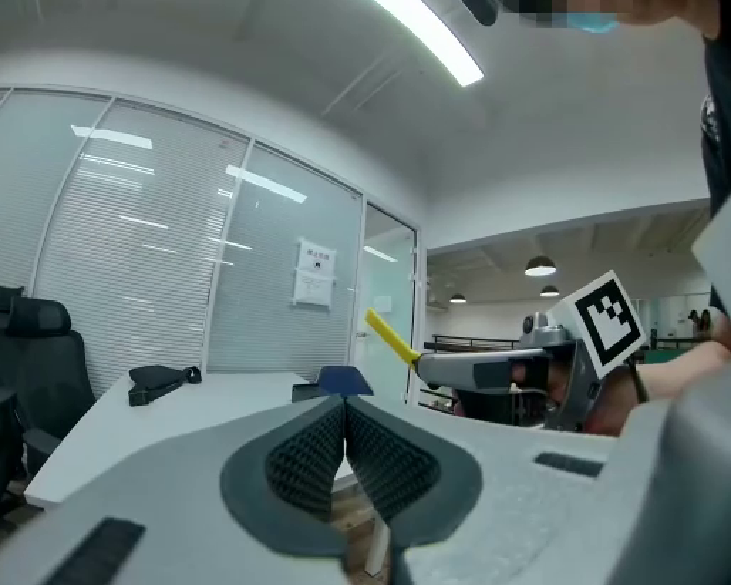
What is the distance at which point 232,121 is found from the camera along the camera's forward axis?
1096 millimetres

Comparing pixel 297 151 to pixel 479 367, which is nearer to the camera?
pixel 479 367

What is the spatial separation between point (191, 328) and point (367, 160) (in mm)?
2128

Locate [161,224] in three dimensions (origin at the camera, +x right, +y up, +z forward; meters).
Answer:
(-1.100, 0.383, 0.837)

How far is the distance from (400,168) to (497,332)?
470.4 cm

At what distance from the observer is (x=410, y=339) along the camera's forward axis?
7.629ft

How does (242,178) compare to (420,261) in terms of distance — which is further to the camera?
(420,261)

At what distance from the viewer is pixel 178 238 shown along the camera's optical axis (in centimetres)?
90.7

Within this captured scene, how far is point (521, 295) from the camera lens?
15.822 ft

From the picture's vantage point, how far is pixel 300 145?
4.863 feet

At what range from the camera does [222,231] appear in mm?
1084

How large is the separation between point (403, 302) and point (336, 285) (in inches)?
35.75

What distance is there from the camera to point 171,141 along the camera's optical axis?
2.740 feet

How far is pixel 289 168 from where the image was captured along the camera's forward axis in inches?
55.94

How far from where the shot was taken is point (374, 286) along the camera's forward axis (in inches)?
78.16

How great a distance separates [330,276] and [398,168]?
1.689 meters

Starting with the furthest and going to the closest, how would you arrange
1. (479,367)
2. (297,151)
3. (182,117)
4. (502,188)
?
(502,188) → (297,151) → (182,117) → (479,367)

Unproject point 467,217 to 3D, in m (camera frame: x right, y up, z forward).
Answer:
(1.154, 0.840, 2.269)

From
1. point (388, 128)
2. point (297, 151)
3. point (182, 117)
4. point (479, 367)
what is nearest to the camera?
point (479, 367)

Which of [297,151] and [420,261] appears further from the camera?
[420,261]

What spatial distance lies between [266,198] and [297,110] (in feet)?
3.181

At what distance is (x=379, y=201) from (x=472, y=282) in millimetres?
4558

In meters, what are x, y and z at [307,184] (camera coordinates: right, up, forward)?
(-0.433, 0.847, 1.523)
